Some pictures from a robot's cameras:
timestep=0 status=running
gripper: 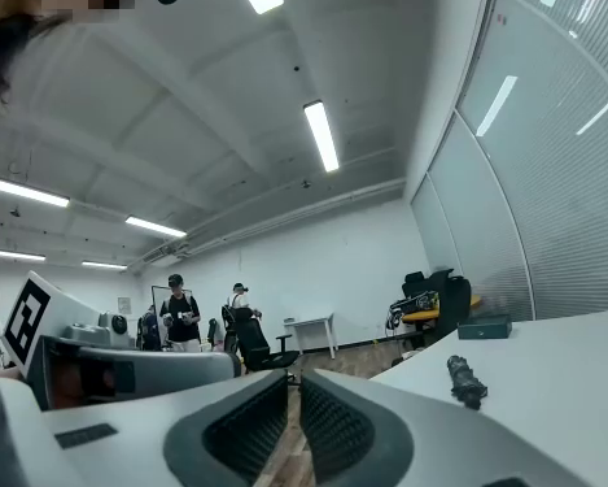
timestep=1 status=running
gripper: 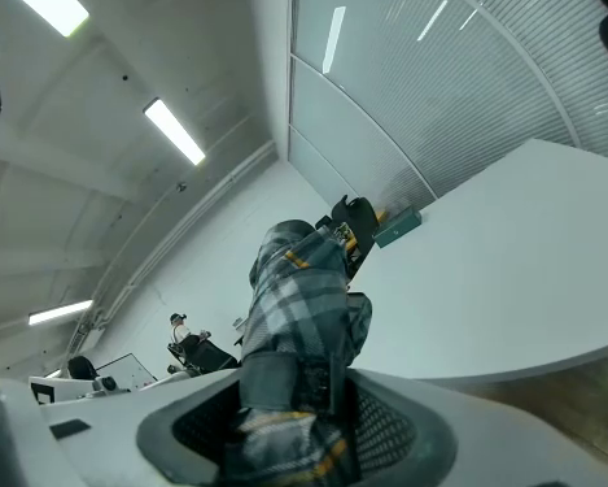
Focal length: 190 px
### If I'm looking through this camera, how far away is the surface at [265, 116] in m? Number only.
2.73

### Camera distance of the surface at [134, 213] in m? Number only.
2.84

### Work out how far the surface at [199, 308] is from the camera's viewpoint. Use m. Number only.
3.21

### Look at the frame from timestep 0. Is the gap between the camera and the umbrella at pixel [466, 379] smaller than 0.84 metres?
yes

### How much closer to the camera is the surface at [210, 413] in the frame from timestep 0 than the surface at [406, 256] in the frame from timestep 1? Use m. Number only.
0.62

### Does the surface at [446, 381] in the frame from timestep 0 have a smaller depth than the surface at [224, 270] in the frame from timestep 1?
yes

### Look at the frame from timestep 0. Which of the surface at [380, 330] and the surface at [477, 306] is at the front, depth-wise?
surface at [477, 306]

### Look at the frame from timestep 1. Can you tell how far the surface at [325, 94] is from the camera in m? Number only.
1.53

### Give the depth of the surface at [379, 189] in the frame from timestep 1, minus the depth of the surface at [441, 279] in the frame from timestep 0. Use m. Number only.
0.80

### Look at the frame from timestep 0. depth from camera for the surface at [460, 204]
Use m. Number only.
1.71

